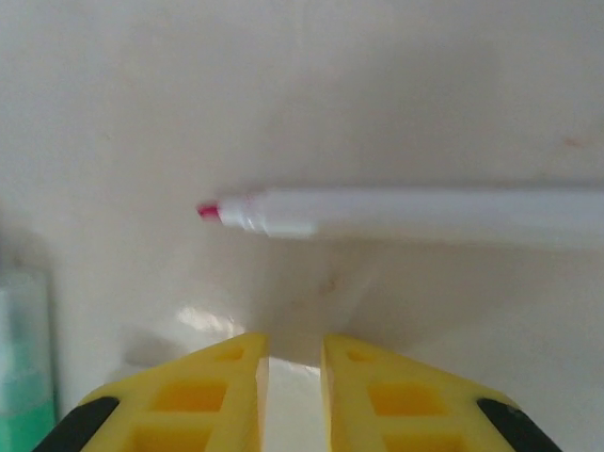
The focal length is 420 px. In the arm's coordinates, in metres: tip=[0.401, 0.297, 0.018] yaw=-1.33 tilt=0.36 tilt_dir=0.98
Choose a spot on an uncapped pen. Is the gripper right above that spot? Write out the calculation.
Uncapped pen: pixel (419, 214)
Spot straight below the gripper: (296, 349)
Error right in the image: about 0.025 m
Error up in the image: about 0.034 m
Image right, in the arm's axes = (cos(yaw), sin(yaw)) = (cos(-1.33), sin(-1.33)) = (0.238, -0.971)
Image up, in the arm's axes = (-sin(yaw), cos(yaw)) = (0.971, 0.238)
Move = error right * image right + error up * image up = 0.025 * (0.238, -0.971) + 0.034 * (0.971, 0.238) = (0.039, -0.016) m
Target = tip + move = (0.401, 0.297) + (0.039, -0.016) = (0.440, 0.281) m
Distance to move = sqrt(0.039^2 + (-0.016)^2) = 0.042 m
Lined up (within 0.02 m)? 0.042 >= 0.02, so no
